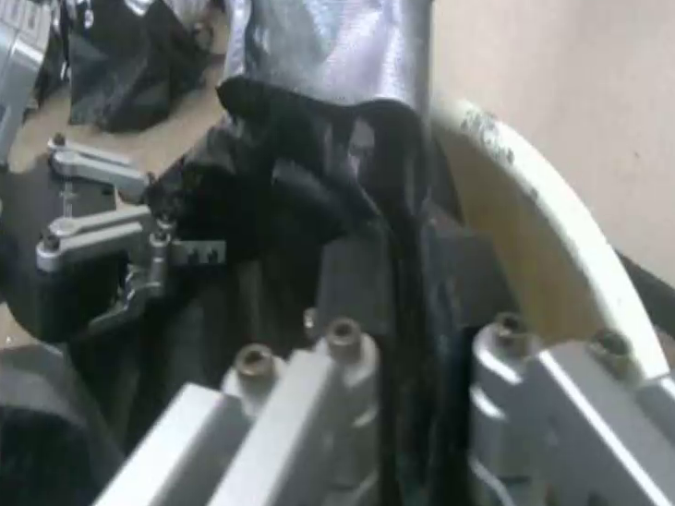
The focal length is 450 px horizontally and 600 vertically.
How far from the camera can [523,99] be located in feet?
1.80

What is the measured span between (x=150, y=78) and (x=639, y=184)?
89.7cm

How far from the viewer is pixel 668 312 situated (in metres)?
0.52

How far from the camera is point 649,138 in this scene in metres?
0.44

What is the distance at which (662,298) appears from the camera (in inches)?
20.55

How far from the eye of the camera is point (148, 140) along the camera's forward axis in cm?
96.6

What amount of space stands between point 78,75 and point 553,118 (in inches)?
38.50

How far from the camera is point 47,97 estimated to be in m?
1.14

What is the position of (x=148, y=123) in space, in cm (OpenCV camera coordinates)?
(-41.2, -21.4, 99.2)

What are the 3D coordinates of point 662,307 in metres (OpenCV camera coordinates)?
(0.397, 0.051, 0.526)

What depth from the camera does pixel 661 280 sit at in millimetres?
518

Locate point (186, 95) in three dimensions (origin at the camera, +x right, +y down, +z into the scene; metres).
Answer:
(-0.339, -0.267, 1.017)

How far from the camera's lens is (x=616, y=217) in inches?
20.67

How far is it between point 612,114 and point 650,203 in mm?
90

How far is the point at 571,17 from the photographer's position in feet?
1.46
